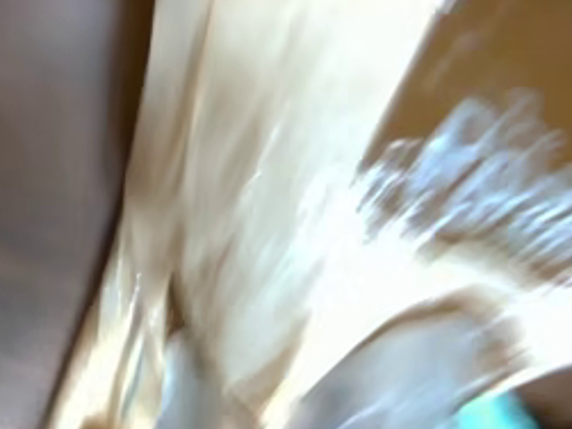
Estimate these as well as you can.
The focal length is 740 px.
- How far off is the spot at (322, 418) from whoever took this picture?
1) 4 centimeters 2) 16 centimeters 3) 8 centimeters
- 2
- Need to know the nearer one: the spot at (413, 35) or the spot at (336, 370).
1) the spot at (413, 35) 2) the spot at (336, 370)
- 1
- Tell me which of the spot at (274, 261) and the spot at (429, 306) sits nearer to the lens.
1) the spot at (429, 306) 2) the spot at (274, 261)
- 2
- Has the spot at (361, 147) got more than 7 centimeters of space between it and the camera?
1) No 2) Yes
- 2
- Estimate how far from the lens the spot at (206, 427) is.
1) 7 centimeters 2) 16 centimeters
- 2
